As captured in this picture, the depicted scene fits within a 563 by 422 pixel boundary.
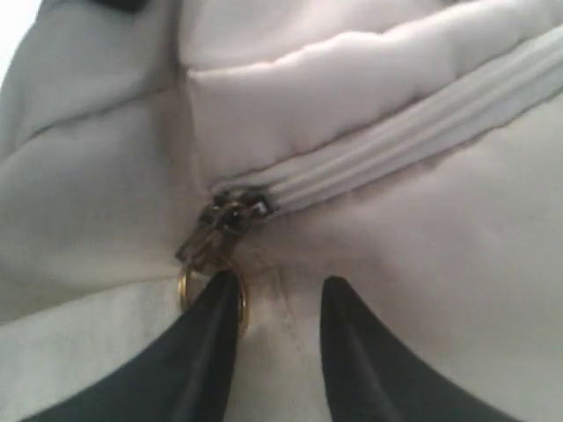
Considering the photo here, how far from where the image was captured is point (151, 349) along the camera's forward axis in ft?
0.26

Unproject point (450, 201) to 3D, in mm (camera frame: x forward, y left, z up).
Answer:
(129, -50, -3)

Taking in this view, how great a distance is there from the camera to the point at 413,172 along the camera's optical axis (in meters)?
0.13

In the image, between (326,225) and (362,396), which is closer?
(362,396)

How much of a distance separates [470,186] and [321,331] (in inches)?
2.42

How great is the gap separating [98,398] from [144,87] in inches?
3.51

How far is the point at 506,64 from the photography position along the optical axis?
0.418 feet

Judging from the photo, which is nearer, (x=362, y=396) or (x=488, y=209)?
(x=362, y=396)

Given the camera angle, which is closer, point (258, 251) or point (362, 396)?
point (362, 396)

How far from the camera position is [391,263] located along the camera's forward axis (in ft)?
0.41

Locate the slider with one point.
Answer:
[230,212]

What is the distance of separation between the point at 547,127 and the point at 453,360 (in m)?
0.07

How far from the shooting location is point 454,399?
6.6 cm

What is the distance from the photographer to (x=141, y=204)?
129 mm

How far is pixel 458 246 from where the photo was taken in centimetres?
12.7

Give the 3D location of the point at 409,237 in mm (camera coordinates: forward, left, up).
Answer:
(127, -38, -14)

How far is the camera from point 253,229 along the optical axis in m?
0.13
